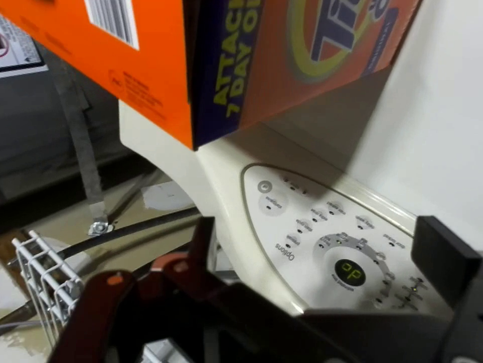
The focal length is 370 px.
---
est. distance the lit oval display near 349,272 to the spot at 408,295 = 2.4 inches
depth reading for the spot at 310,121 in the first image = 18.7 inches
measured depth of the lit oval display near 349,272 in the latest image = 15.4 inches
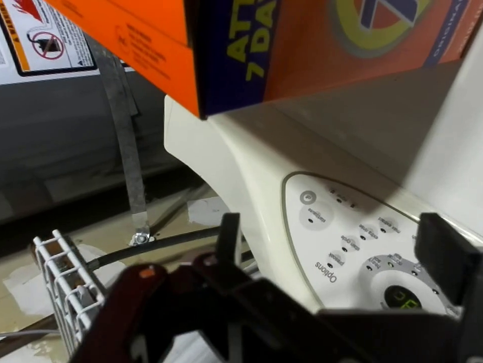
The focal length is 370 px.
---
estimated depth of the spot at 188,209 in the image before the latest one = 33.0 inches
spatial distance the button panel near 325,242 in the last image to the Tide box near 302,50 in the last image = 9.4 inches
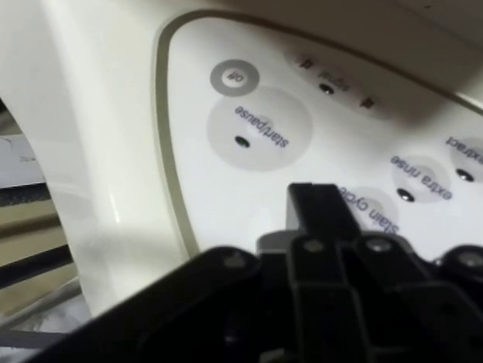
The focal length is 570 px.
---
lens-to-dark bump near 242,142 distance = 7.9 inches
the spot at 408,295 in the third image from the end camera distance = 14.5 inches
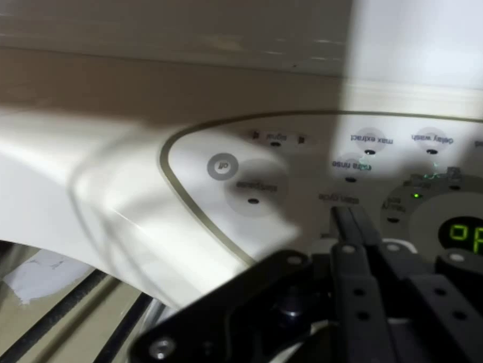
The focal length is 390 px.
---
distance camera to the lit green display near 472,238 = 7.5 inches
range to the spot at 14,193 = 11.0 inches
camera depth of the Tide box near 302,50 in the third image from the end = 6.9 inches
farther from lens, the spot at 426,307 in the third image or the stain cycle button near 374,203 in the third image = the stain cycle button near 374,203 in the third image
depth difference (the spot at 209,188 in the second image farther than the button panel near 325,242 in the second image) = 26.0 inches
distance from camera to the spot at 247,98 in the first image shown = 8.3 inches
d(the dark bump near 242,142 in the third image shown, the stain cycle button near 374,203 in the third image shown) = 1.9 inches
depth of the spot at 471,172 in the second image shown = 13.4 inches
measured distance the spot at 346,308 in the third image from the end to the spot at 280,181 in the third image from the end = 6.2 inches
